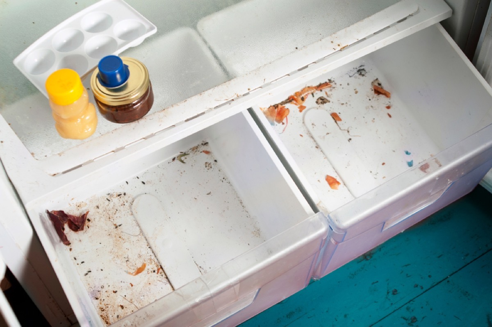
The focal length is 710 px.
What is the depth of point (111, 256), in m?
1.026
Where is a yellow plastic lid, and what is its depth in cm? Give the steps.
Pixel: (64, 86)
Edge pixels: (46, 89), (82, 84)
Size in pixels = sqrt((82 - 46)^2 + (89 - 84)^2) = 36 px
Actual size: about 4.1 cm
Depth = focal length * actual size / size in pixels = 710 * 4.1 / 36 = 80.9 cm
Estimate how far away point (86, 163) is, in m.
0.888
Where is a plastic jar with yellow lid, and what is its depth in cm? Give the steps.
Pixel: (71, 105)
Edge pixels: (58, 69), (83, 138)
Size in pixels = sqrt((83 - 58)^2 + (138 - 69)^2) = 73 px
Actual size: about 8.6 cm
Depth = focal length * actual size / size in pixels = 710 * 8.6 / 73 = 83.6 cm
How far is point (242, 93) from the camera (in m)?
0.927
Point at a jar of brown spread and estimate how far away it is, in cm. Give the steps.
Pixel: (122, 89)
Edge pixels: (108, 55), (135, 120)
Size in pixels = sqrt((135 - 108)^2 + (120 - 55)^2) = 70 px
Actual size: about 8.4 cm
Depth = focal length * actual size / size in pixels = 710 * 8.4 / 70 = 85.2 cm
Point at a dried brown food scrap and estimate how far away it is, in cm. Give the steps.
Pixel: (68, 219)
Edge pixels: (49, 219), (84, 225)
Size in pixels = sqrt((84 - 49)^2 + (225 - 219)^2) = 36 px
Actual size: about 5.0 cm
Depth = focal length * actual size / size in pixels = 710 * 5.0 / 36 = 98.6 cm
